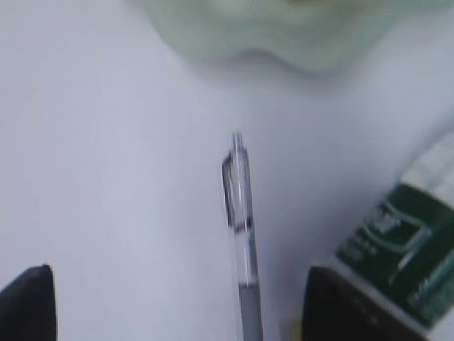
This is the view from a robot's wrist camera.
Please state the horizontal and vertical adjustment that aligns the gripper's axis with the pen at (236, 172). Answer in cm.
3.8 cm to the right / 3.2 cm down
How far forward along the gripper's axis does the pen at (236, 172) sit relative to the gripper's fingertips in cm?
16.9 cm
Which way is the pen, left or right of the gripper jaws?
Right
